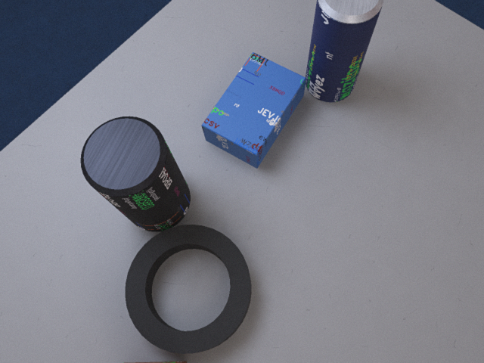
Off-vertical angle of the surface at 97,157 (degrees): 90
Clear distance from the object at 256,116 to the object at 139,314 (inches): 3.1
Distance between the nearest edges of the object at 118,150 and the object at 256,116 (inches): 1.8
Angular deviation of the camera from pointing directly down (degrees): 20
